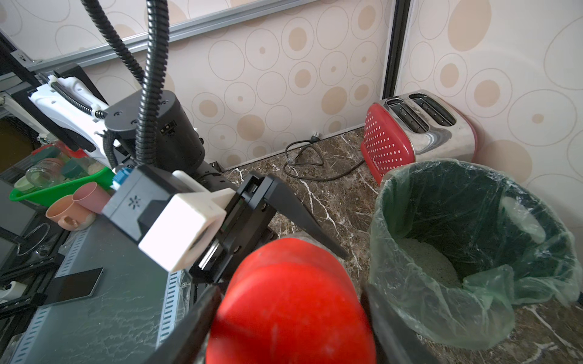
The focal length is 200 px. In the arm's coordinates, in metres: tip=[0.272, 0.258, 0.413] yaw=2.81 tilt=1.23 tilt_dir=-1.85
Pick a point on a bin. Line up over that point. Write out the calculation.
Bin: at (441, 312)
Where the gripper would land: (291, 297)
Gap right in the image ≈ 0.129 m
Gap up in the image ≈ 0.024 m (measured parallel to the ground, though from here the point appears below the landing spot)
Image right, in the arm's axes = (cos(yaw), sin(yaw)) = (cos(2.81), sin(2.81)) = (-0.946, 0.326)
Image up, in the arm's axes = (-sin(yaw), cos(yaw)) = (-0.326, -0.946)
Move = gap right × image right + gap up × image up = 0.129 × (-0.946, 0.326) + 0.024 × (-0.326, -0.946) = (-0.130, 0.019) m
New position = tip + move = (0.272, 0.258) + (-0.130, 0.019) = (0.142, 0.277) m
Distance to move = √((-0.130)² + 0.019²) = 0.131 m
Lined up to begin with (within 0.02 m)? 0.131 ≥ 0.02, so no
